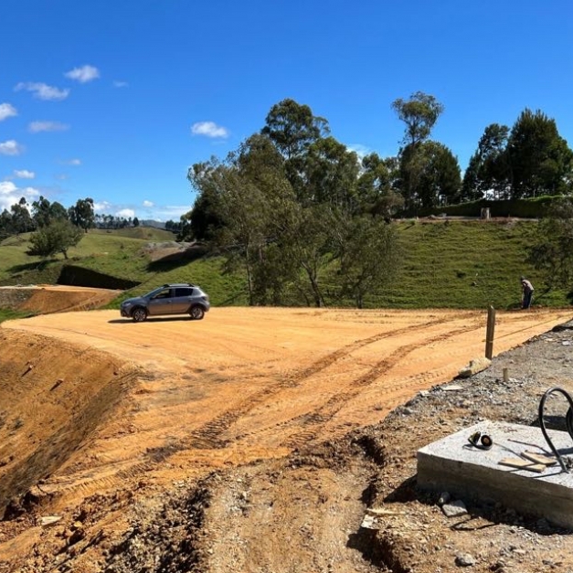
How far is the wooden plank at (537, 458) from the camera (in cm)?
606.2
